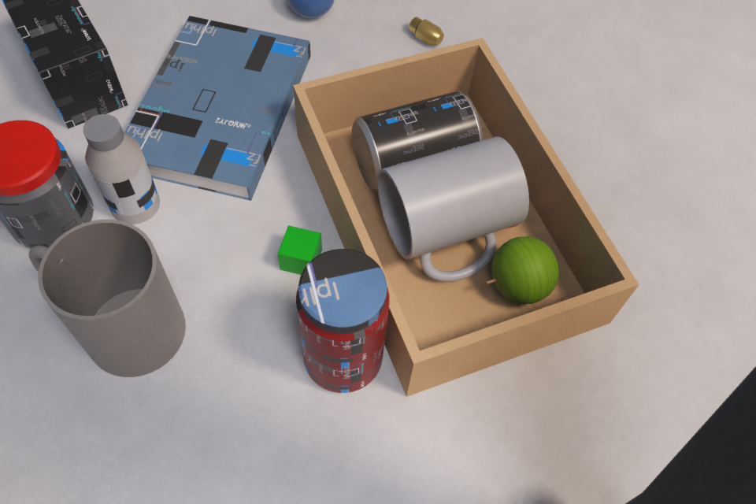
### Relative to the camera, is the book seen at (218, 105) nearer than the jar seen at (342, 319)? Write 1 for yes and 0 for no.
0

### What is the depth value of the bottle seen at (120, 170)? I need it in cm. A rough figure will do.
around 62 cm

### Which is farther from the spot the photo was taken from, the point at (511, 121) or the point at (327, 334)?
the point at (511, 121)

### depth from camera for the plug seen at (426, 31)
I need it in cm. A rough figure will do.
around 81 cm

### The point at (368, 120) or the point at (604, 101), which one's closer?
the point at (368, 120)

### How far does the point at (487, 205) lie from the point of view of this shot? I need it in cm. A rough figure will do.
around 61 cm

